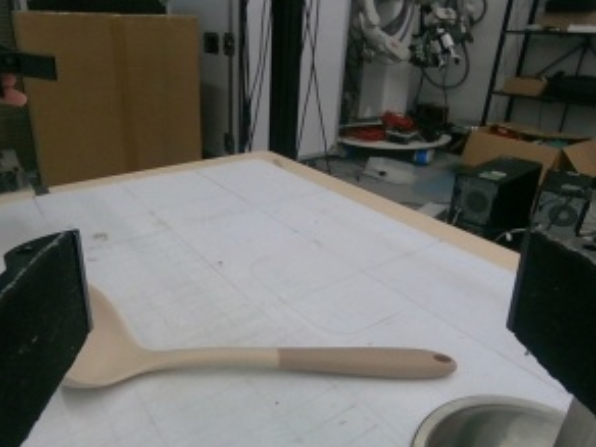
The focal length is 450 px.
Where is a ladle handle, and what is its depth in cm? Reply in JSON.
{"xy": [366, 362], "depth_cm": 31.8}
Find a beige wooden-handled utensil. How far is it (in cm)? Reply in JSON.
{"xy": [115, 358], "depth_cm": 33.5}
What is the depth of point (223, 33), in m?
2.277
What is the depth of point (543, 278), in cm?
7.6
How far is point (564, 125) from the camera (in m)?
2.862
